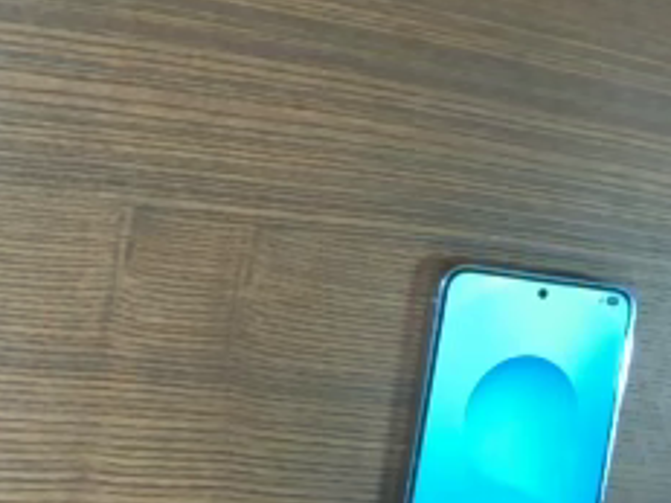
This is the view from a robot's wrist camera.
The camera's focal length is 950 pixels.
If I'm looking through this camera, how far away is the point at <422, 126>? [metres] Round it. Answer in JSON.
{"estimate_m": 0.30}

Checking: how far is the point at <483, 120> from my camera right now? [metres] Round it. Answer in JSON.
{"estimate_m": 0.30}

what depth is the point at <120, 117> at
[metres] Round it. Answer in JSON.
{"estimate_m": 0.27}

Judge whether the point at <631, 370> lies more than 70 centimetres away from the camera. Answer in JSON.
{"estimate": false}

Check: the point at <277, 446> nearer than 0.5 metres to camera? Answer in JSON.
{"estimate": true}

